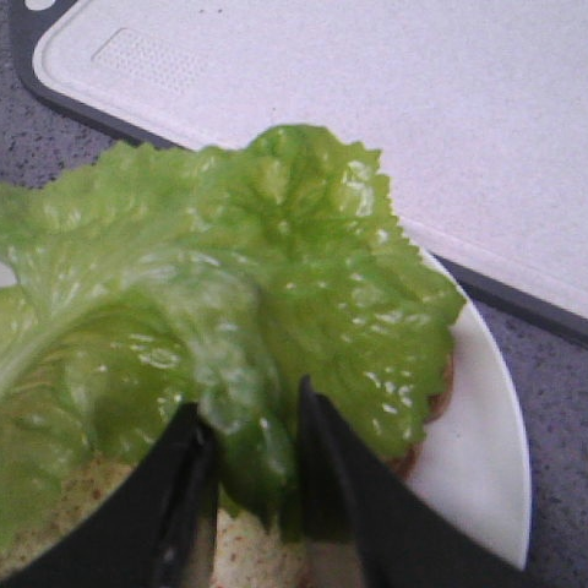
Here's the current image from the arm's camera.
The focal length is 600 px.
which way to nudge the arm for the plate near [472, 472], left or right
right
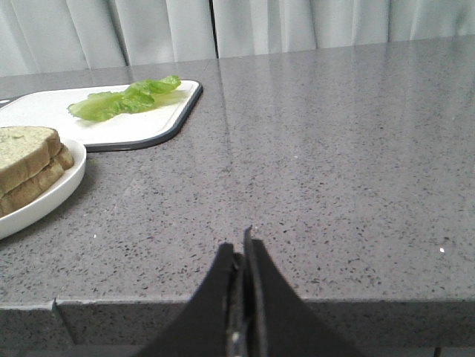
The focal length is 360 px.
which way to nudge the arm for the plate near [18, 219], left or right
left
